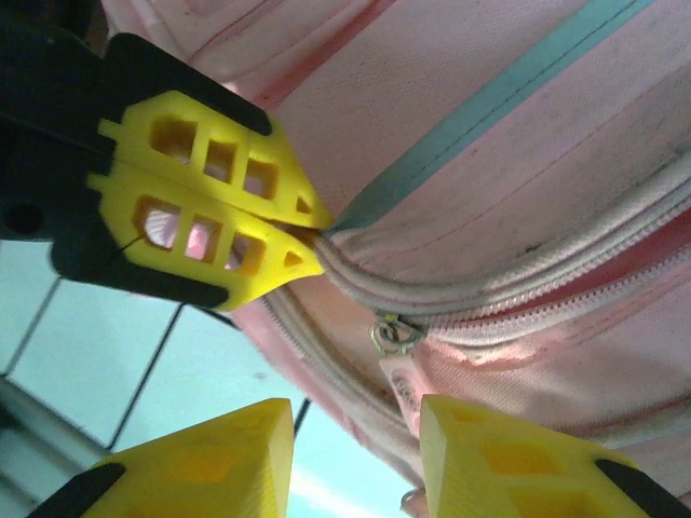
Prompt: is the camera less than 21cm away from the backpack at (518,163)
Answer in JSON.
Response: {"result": true}

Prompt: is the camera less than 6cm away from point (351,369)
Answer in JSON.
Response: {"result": false}

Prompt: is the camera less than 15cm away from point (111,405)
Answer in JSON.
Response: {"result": false}

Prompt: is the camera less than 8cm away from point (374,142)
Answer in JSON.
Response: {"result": false}

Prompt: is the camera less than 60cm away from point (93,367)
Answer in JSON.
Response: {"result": true}

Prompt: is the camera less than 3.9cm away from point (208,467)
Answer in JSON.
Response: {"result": false}

